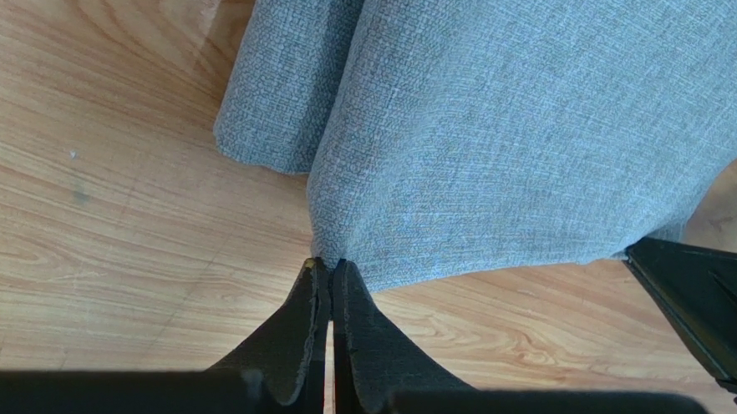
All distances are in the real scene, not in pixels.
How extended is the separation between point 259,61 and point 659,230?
238mm

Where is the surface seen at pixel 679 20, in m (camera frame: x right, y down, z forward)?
(0.113, -0.068, 0.204)

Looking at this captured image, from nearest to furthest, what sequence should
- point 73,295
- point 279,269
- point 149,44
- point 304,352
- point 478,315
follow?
point 304,352 < point 149,44 < point 73,295 < point 279,269 < point 478,315

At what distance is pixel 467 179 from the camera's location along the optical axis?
200 mm

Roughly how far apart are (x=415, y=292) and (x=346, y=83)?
13.0 centimetres

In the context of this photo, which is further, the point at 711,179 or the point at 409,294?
the point at 711,179

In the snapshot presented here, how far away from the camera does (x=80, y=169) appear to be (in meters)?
0.143

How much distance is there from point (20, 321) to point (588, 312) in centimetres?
30.0

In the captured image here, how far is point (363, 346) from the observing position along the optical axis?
0.287 feet

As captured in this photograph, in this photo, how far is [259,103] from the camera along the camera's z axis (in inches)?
5.62

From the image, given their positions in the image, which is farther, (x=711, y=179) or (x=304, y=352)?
(x=711, y=179)

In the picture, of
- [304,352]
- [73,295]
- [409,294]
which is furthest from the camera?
[409,294]

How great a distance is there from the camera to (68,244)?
0.155 meters

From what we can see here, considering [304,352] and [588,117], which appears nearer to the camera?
[304,352]

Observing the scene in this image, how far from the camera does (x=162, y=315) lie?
0.188m

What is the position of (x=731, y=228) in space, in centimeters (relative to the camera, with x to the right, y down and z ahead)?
(22.6, 1.3, 35.1)

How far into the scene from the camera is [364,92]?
0.139 metres

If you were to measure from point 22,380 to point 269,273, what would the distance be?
0.552ft

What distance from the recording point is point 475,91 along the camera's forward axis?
0.578 ft

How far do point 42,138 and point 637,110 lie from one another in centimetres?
21.3

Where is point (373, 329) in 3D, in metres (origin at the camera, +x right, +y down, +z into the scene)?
(0.001, 0.022, 0.096)

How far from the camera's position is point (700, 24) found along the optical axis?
211 millimetres
